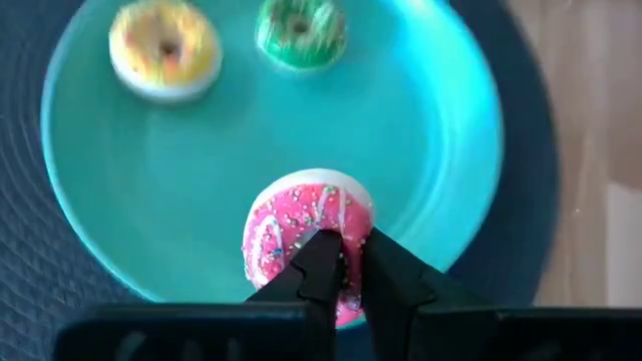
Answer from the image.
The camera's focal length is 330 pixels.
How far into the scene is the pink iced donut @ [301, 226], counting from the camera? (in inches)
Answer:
3.7 inches
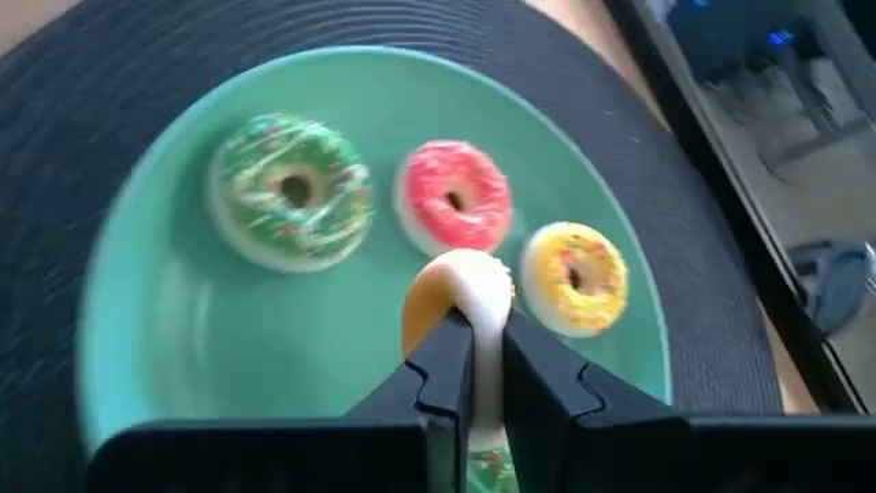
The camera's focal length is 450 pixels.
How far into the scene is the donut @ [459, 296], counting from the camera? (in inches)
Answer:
3.9 inches
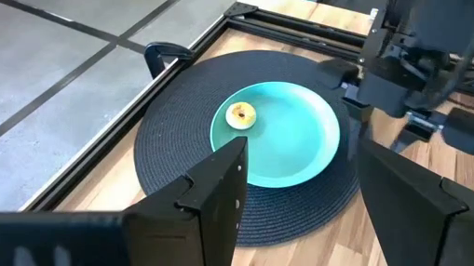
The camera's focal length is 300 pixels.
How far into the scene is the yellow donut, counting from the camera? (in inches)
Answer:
19.9 inches
